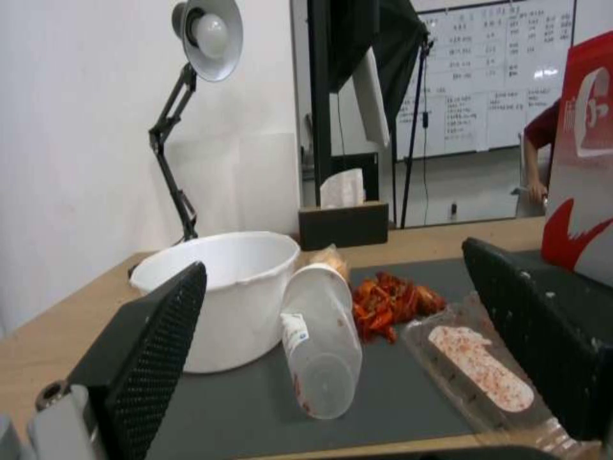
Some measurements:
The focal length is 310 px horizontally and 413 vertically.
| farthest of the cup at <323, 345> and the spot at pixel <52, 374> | The spot at pixel <52, 374>. |
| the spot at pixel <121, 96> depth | 812 mm. |
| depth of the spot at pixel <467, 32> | 2426 mm. |
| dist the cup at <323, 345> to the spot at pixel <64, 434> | 238 mm. |
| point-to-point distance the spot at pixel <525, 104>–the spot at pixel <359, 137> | 1351 mm. |
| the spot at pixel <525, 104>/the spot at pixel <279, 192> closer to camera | The spot at pixel <279, 192>. |
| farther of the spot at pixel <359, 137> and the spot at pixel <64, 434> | The spot at pixel <359, 137>. |
